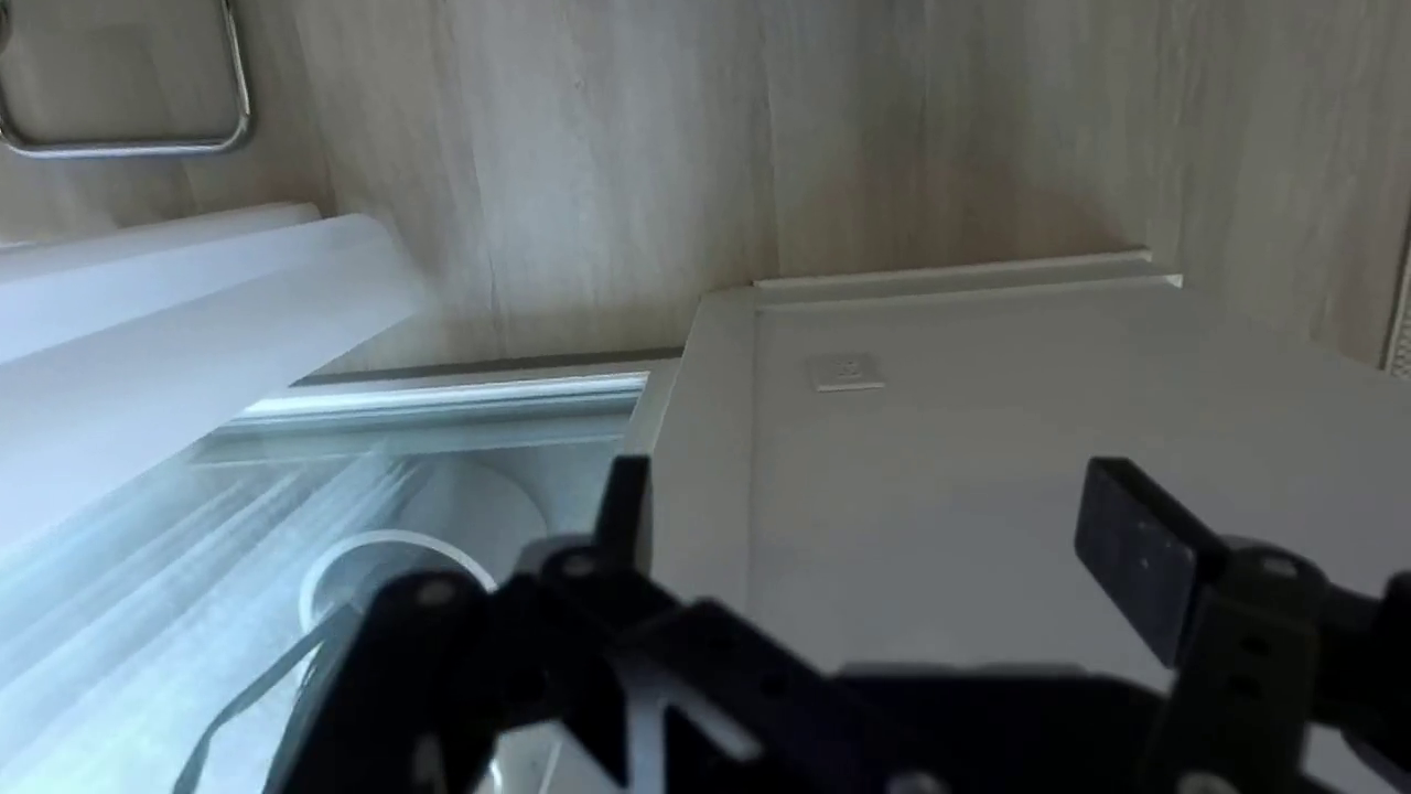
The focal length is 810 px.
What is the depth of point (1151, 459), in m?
0.600
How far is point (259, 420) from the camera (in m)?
1.342
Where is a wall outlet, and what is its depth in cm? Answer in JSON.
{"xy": [846, 372], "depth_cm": 84.1}
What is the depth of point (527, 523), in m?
1.378
